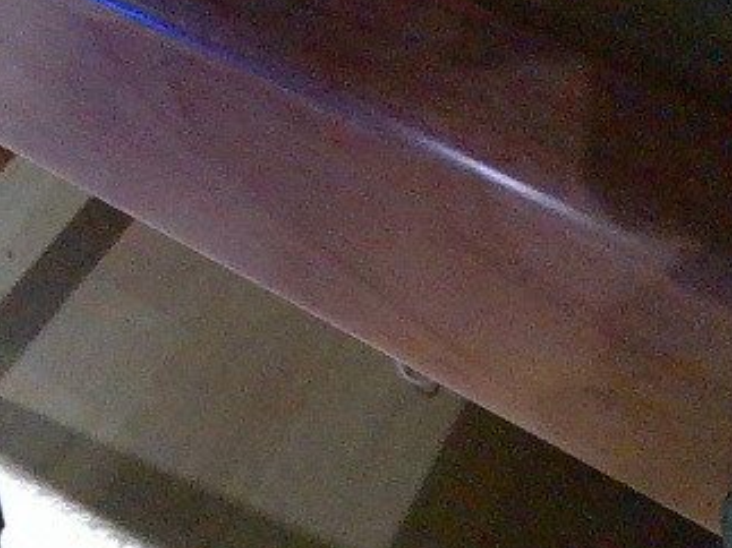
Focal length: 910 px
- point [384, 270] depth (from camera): 10.9 centimeters
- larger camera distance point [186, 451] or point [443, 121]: point [186, 451]
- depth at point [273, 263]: 12.1 centimeters
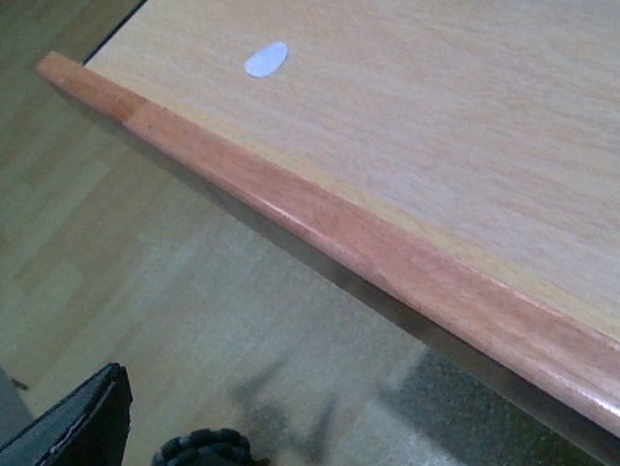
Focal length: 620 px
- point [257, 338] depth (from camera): 120.7 centimeters
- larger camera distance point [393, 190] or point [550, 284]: point [393, 190]
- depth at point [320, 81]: 30.1 centimeters
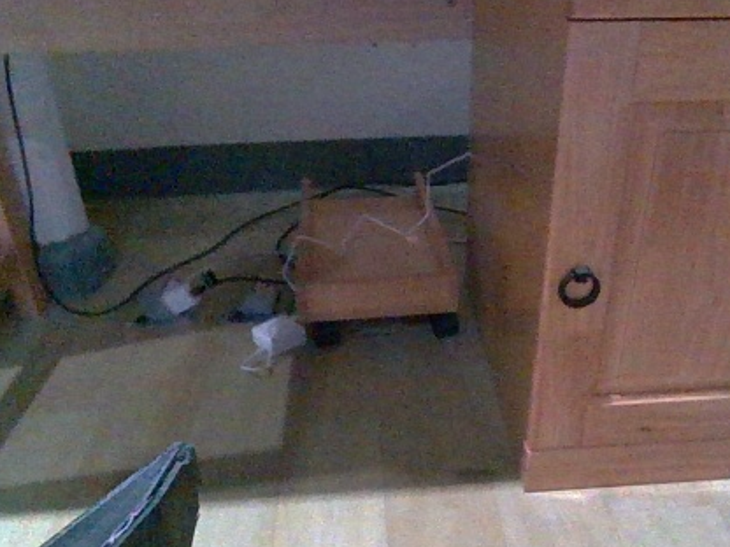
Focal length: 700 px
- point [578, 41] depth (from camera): 57.8 centimeters
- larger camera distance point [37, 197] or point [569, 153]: point [37, 197]
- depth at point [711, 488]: 79.5 centimeters
